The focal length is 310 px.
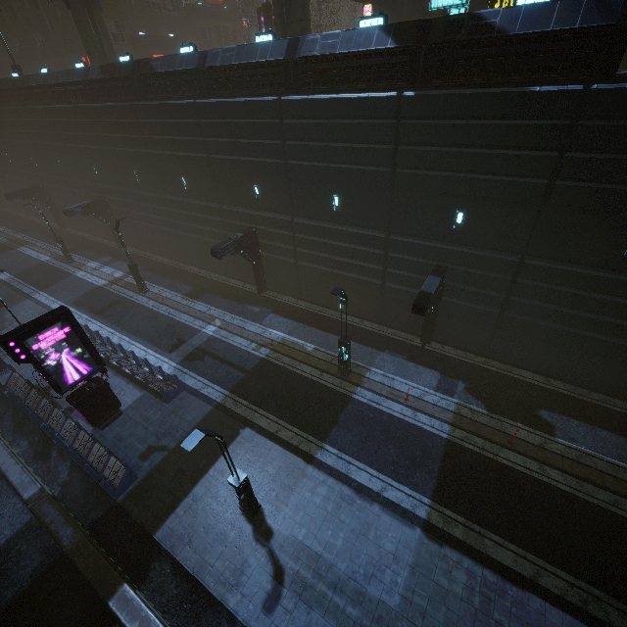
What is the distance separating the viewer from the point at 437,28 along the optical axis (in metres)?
11.5

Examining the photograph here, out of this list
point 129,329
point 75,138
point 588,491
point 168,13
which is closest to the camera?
point 588,491

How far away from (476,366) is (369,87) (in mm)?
14237

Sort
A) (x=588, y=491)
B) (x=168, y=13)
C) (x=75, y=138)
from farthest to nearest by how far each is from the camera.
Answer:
1. (x=168, y=13)
2. (x=75, y=138)
3. (x=588, y=491)

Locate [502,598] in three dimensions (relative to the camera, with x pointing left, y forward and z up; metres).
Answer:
(-5.62, 9.34, -8.48)

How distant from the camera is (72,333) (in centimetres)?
1261

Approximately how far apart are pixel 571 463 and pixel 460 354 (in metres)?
6.49

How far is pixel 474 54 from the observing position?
432 inches

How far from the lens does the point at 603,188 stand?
1077 cm

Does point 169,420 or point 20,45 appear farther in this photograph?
point 20,45

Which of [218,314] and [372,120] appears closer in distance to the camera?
[372,120]

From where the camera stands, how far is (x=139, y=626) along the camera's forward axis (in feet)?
31.4

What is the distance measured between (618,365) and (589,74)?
1158 centimetres

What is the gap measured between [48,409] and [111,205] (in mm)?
20944

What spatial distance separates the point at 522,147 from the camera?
1138 centimetres

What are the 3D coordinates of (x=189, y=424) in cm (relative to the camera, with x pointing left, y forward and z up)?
(582, 1472, -522)

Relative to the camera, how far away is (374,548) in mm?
10492

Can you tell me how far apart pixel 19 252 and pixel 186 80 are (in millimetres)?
27827

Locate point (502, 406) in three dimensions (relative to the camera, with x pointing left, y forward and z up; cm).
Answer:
(-873, 1452, -429)

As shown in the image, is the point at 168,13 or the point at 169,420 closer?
the point at 169,420

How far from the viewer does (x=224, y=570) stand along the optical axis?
10250 millimetres

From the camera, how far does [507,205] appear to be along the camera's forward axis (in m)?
12.7

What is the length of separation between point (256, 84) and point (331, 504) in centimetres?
1962
